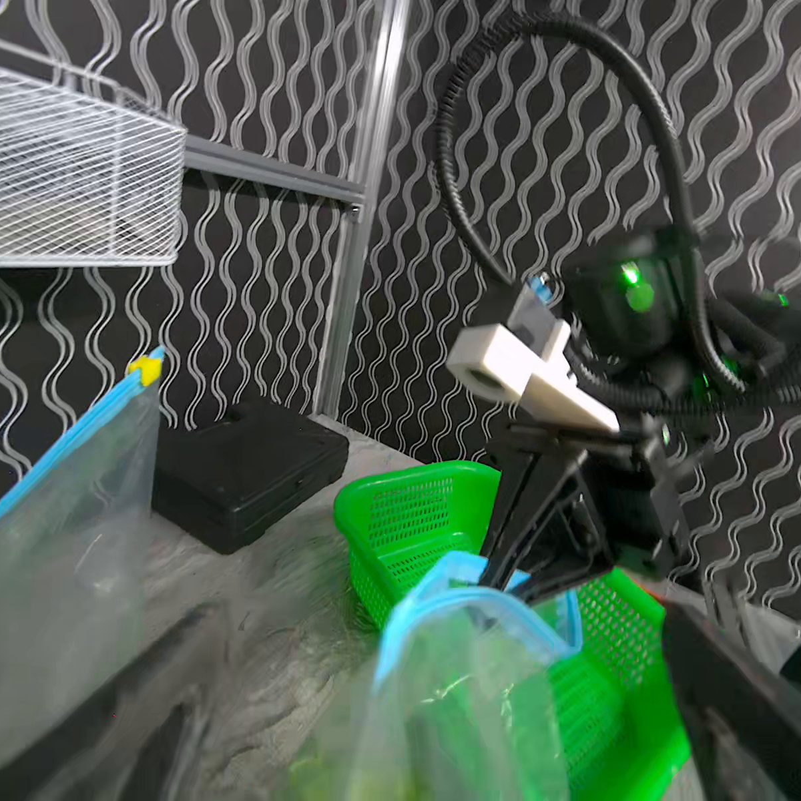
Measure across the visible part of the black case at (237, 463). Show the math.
True size ≈ 22.0 cm
Edge pixels: (165, 517), (301, 416)
Apparent size = sqrt((301 - 165)^2 + (517 - 416)^2) = 169 px
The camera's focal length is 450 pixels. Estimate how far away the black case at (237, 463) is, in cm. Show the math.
Distance = focal length * true size / apparent size = 450 * 22.0 / 169 = 58.6 cm
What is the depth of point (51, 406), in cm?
46.1
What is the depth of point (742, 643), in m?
0.615
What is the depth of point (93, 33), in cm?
39.2
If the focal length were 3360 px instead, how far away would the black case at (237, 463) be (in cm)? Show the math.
Distance = focal length * true size / apparent size = 3360 * 22.0 / 169 = 437.4 cm
